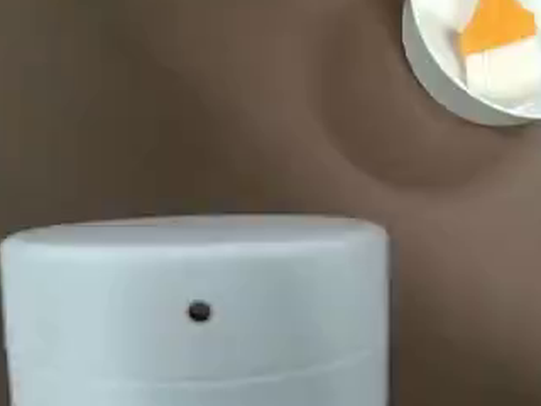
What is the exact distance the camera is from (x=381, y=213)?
1.097 feet

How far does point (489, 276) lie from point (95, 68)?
223 mm

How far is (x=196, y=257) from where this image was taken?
0.076m

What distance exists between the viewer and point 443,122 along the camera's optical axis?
13.71 inches

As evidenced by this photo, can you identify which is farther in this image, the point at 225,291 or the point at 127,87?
the point at 127,87

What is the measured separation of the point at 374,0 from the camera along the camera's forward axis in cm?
35.7

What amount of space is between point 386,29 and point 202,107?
10.5cm

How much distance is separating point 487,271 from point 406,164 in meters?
0.069

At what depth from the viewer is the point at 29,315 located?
0.276 ft

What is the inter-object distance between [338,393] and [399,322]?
248mm

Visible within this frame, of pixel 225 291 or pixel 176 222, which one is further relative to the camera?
pixel 176 222

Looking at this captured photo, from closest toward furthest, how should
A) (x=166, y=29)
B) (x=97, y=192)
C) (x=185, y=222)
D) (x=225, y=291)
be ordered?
(x=225, y=291)
(x=185, y=222)
(x=97, y=192)
(x=166, y=29)

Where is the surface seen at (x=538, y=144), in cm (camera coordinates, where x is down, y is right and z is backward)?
(-3.0, 14.2, -35.3)

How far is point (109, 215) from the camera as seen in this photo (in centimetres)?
31.7

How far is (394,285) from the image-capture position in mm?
327

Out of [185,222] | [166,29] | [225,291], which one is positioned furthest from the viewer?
[166,29]

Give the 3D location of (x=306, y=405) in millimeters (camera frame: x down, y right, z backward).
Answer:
(26, 5, -81)

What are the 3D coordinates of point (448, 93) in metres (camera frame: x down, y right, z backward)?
(-0.052, 0.087, -0.328)

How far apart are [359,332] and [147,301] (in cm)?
2.9

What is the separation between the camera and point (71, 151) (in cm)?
32.0

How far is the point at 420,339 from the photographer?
0.324 metres

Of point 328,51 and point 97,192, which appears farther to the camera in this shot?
point 328,51

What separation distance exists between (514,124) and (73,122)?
21.5 centimetres
